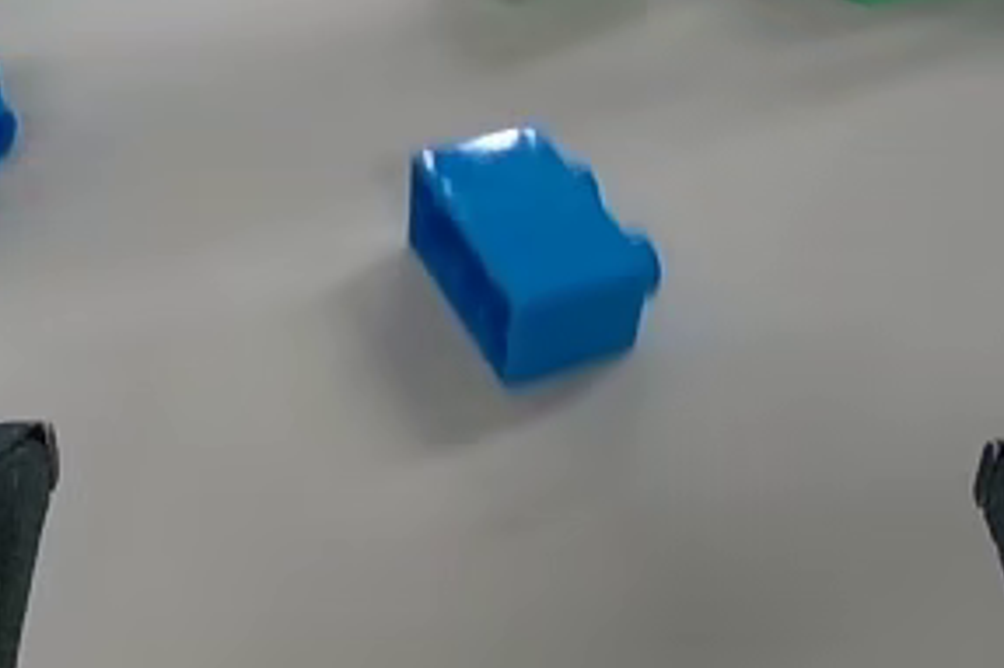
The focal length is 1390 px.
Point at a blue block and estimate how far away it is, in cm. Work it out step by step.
Location: (512, 232)
Endpoints: (464, 145), (606, 358)
Size in pixels = √((606 − 464)² + (358 − 145)²) = 256 px
Physical size ≈ 3.6 cm
Distance = focal length × physical size ÷ size in pixels = 1390 × 3.6 ÷ 256 = 19.5 cm
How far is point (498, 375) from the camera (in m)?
0.186
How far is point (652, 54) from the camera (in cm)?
23.8
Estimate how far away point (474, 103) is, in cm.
22.9
